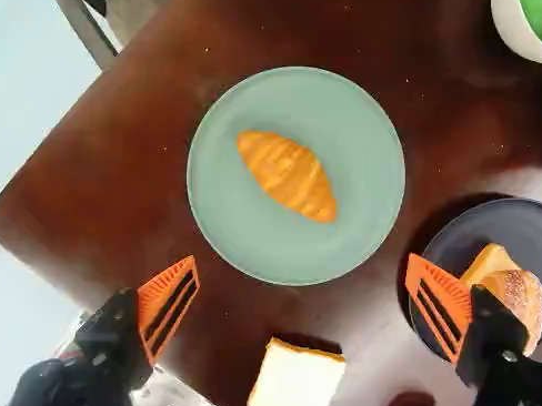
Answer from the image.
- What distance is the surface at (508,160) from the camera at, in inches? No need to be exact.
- Depth: 12in.
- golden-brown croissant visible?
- Yes.
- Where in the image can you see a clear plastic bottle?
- I don't see a clear plastic bottle.
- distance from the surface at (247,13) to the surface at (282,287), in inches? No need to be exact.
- It comes to 13in.
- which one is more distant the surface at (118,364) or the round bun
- The round bun is more distant.
